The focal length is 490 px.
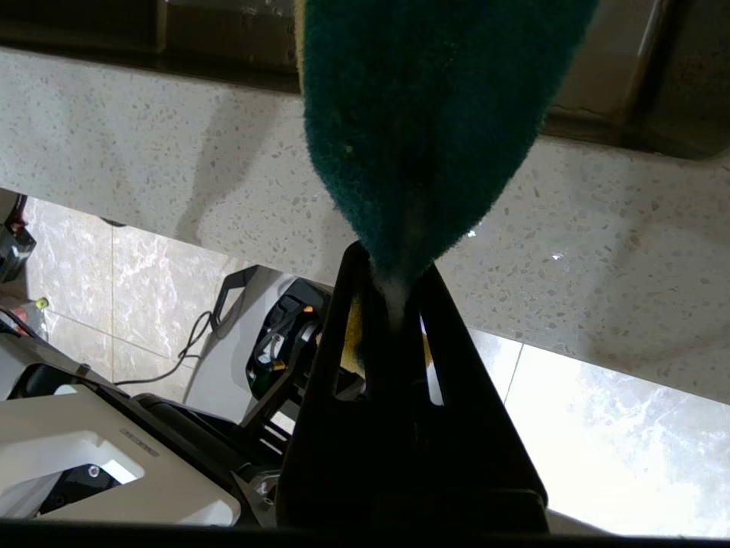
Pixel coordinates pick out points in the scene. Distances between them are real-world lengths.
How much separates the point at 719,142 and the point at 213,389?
109.6cm

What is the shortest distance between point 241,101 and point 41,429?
0.266 meters

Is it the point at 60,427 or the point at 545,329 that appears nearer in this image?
the point at 545,329

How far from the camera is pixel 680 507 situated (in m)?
1.077

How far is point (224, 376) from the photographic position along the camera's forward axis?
111.5 cm

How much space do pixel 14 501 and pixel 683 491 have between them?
1226 millimetres

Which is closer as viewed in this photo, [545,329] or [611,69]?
[545,329]

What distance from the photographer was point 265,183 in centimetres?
27.7

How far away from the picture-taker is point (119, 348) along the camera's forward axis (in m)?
1.477

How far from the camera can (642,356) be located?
236 millimetres

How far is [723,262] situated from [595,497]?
1107 mm

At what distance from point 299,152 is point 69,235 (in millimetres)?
1496

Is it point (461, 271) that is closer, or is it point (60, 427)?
point (461, 271)

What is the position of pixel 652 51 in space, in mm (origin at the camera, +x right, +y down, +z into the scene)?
(217, -169, 380)

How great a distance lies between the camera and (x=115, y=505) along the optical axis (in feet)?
0.992

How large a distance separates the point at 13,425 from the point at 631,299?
38.1 centimetres

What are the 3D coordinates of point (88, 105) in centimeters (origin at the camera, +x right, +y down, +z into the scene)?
(-17.8, -10.9, 30.6)

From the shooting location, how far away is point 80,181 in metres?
0.325

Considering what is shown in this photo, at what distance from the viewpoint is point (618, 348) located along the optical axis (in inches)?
9.38

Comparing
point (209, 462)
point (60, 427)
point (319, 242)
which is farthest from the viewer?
point (209, 462)

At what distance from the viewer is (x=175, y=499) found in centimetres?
35.0

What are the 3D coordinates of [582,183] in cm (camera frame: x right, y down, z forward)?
(9.9, -4.1, 22.9)

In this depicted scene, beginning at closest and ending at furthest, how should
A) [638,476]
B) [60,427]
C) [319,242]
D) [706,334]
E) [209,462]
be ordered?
[706,334] < [319,242] < [60,427] < [209,462] < [638,476]
